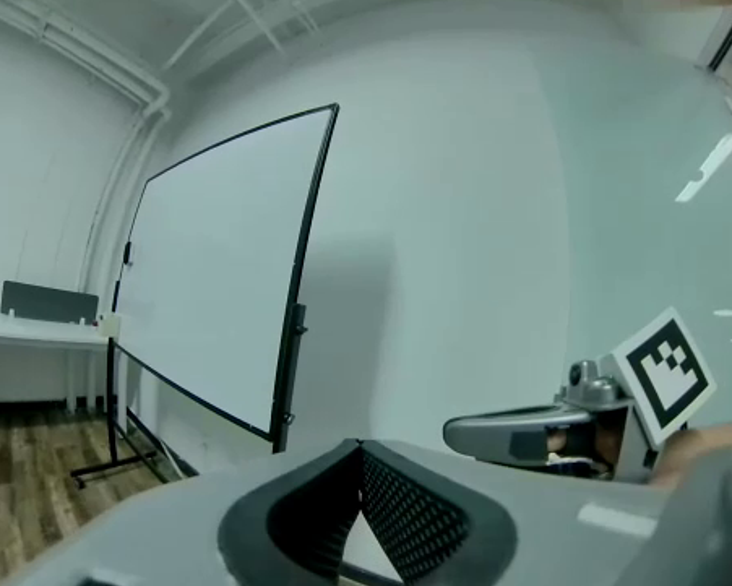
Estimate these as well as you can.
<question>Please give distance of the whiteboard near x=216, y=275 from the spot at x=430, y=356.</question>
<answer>70cm</answer>
